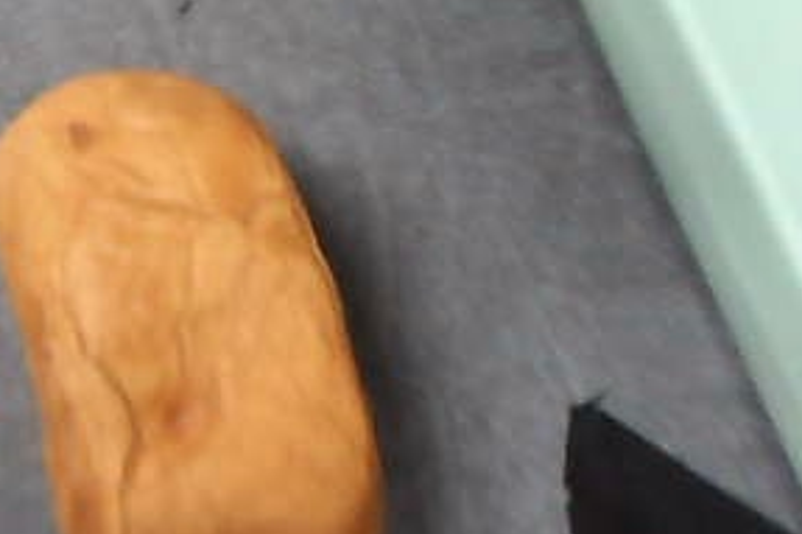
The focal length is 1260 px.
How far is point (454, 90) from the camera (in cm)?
24.5
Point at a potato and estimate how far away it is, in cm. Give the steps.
Position in the image: (185, 367)
Endpoints: (37, 400), (348, 331)
Size in pixels = √((348 - 37)² + (400 - 331)²) = 319 px
True size ≈ 4.5 cm
Distance from the camera = focal length · true size / size in pixels = 1260 · 4.5 / 319 = 17.8 cm
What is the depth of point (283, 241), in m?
0.184
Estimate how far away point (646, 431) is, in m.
0.222
